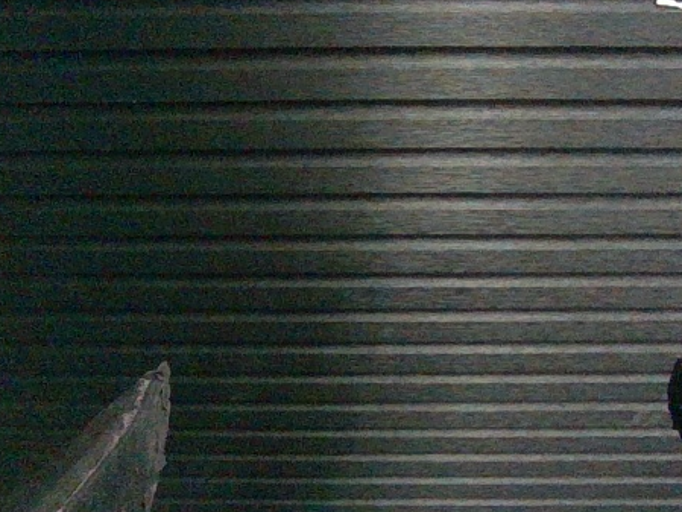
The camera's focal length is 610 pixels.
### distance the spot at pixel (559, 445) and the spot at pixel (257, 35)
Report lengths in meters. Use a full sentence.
A string stretched from the spot at pixel (559, 445) to the spot at pixel (257, 35) would measure 0.291 meters.

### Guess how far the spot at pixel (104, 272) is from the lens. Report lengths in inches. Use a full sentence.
From the lens, the spot at pixel (104, 272) is about 12.3 inches away.

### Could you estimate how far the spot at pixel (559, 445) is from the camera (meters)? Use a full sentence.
The distance between the lens and the spot at pixel (559, 445) is 0.369 meters.

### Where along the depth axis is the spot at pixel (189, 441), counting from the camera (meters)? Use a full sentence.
Seen from the camera, the spot at pixel (189, 441) lies at a depth of 0.373 meters.

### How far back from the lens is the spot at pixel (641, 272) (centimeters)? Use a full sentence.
Along the camera's viewing axis, the spot at pixel (641, 272) is 30.5 centimeters out.

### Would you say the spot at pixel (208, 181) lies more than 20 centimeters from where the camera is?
Yes

